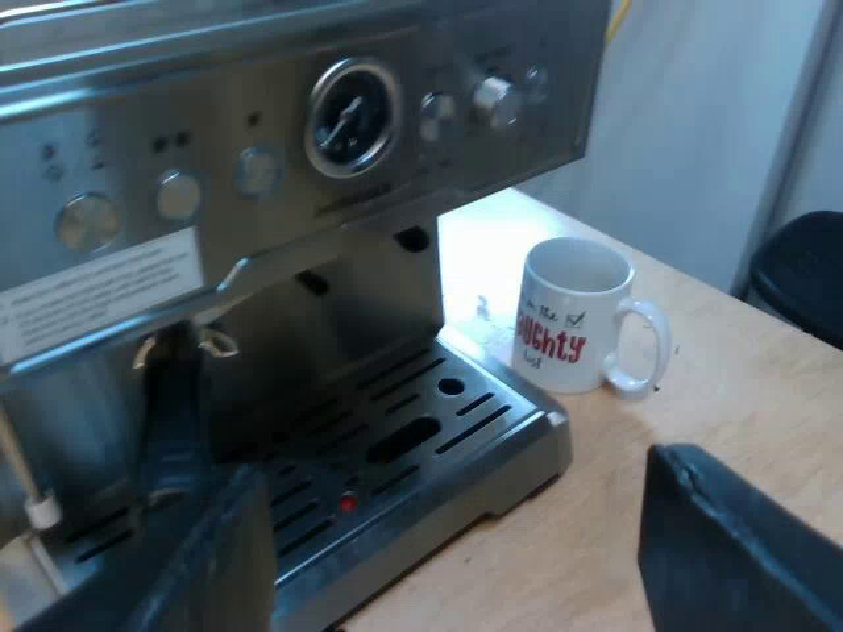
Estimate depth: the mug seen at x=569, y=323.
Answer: Roughly 56.7 cm.
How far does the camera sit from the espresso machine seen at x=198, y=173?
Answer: The espresso machine seen at x=198, y=173 sits about 26.5 cm away.
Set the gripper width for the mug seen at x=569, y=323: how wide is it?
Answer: Approximately 10.8 cm.
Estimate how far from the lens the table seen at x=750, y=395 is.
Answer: Its depth is about 62.1 cm.
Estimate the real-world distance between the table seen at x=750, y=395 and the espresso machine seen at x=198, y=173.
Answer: Straight line: 49.1 cm.
